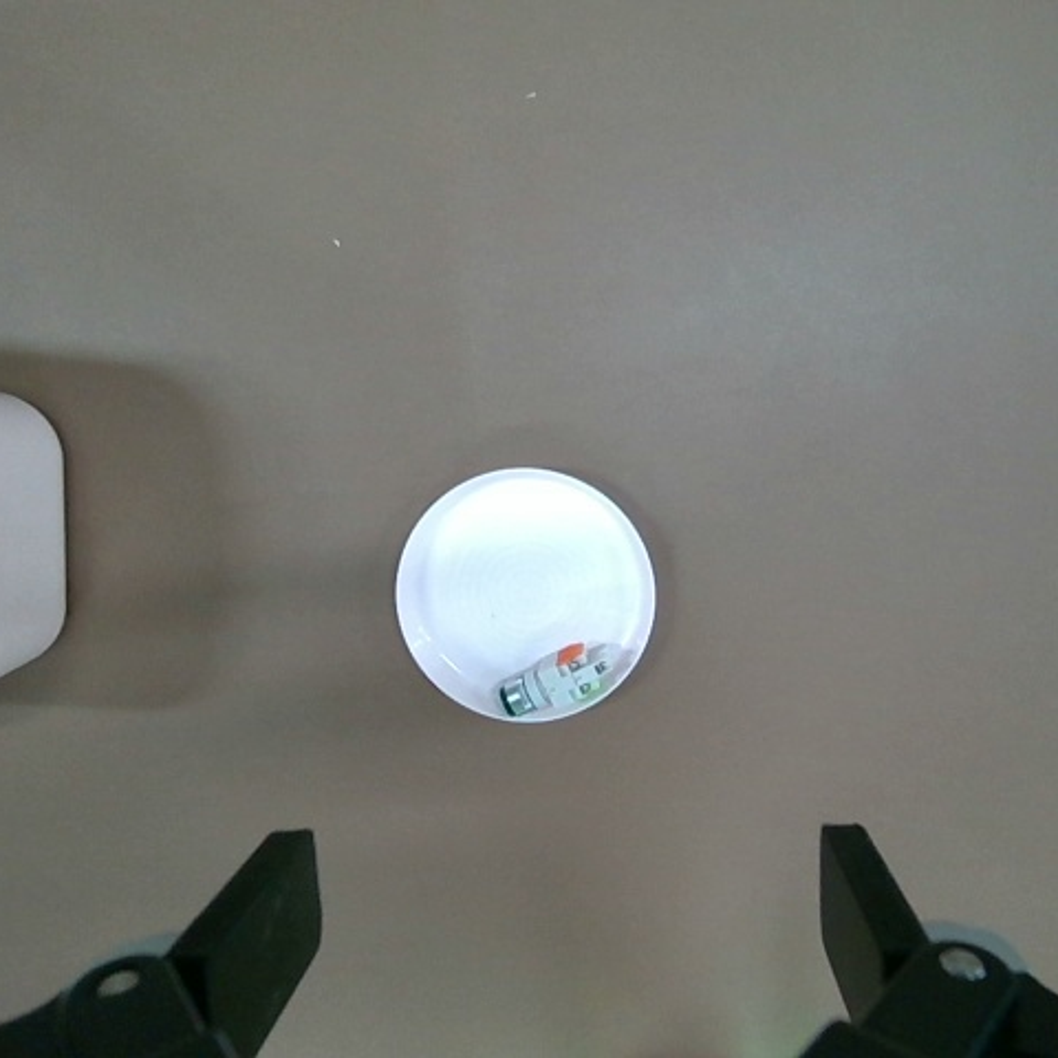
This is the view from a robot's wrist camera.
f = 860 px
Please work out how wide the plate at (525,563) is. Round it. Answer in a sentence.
The span of the plate at (525,563) from edge to edge is 18 cm.

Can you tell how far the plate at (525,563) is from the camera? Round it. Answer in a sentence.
The camera depth at the plate at (525,563) is 62 cm.

